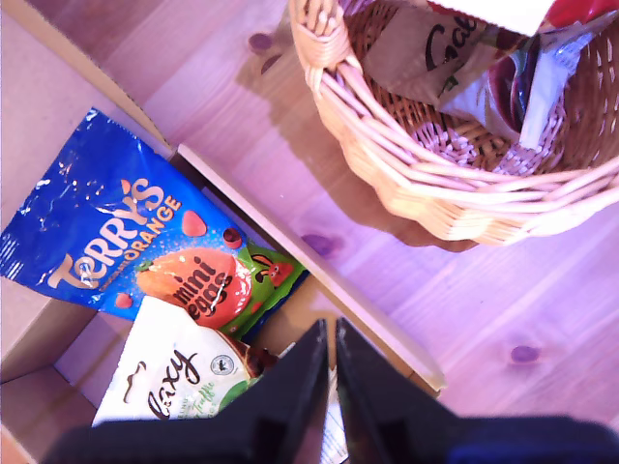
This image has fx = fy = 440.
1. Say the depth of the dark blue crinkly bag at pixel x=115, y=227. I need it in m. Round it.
Around 0.25 metres.
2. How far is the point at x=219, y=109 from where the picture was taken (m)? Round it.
Around 0.32 metres.
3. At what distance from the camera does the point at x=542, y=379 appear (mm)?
Around 284 millimetres.
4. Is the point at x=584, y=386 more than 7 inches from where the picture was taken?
Yes.
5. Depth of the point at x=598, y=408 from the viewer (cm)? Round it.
Around 28 centimetres.
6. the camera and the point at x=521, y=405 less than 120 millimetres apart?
No.
